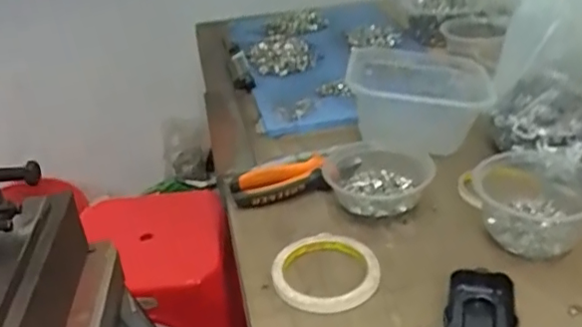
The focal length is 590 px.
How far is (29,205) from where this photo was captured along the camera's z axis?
1.788ft

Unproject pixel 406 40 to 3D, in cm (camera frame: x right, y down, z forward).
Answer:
(19.8, -21.1, 101.1)

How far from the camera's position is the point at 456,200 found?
62.3 centimetres

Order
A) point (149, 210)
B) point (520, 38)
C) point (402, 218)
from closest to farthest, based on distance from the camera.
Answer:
1. point (402, 218)
2. point (520, 38)
3. point (149, 210)

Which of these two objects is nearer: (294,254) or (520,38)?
(294,254)

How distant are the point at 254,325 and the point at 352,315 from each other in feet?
0.273

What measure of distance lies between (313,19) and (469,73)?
40.7 cm

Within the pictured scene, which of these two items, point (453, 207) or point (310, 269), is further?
point (453, 207)

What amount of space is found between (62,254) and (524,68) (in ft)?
1.817

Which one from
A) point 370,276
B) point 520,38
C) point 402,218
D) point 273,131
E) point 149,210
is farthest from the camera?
point 149,210

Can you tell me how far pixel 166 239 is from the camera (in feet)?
3.356

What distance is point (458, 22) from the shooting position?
0.964m

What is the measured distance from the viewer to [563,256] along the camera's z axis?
0.539 meters

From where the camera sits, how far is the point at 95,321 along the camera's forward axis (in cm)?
56.4

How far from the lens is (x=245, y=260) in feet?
1.924

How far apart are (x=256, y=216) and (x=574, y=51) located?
38.4cm

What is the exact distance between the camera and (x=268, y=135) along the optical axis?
0.765 metres

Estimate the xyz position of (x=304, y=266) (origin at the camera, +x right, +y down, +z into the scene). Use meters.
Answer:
(0.013, 0.097, 0.552)

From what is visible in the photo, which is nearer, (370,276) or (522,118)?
(370,276)

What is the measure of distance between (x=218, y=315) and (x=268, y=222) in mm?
384

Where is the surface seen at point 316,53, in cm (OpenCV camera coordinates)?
(4.1, -17.8, 95.4)

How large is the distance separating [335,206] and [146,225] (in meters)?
0.516

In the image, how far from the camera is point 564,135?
642 mm
